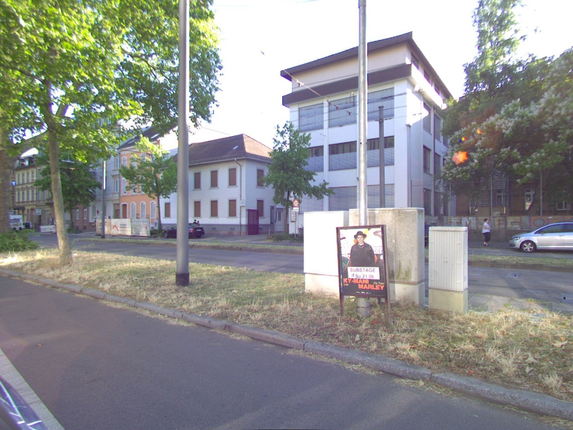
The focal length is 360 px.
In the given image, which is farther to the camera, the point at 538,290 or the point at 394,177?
the point at 394,177

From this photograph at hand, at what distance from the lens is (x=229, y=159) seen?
124 feet

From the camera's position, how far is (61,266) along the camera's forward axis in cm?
995

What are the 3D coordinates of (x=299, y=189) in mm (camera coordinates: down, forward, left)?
(-1839, 26628, -956)

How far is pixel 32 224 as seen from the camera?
58.7 metres

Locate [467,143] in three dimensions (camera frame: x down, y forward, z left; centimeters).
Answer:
(-457, 2331, -1183)

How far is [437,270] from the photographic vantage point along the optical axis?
198 inches

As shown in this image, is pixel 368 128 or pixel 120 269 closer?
pixel 368 128

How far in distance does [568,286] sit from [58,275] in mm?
12276

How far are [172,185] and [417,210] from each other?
34.5 metres

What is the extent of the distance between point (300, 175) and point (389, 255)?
78.6ft

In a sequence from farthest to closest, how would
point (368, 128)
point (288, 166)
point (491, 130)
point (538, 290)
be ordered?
point (288, 166)
point (491, 130)
point (538, 290)
point (368, 128)

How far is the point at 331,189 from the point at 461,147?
10.9 meters

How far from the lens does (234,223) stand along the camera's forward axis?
1486 inches

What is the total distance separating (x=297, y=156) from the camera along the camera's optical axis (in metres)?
27.7

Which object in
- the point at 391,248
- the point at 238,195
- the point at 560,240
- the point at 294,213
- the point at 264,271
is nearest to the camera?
the point at 391,248

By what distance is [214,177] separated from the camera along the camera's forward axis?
39536 mm

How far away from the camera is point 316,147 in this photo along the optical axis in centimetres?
3231

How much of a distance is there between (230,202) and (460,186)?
73.2ft

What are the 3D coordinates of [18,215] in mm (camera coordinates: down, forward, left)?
(42, 74523, 55600)

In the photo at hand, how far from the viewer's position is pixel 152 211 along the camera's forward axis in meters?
46.8

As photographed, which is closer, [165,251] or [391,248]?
[391,248]

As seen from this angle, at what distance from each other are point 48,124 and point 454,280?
465 inches
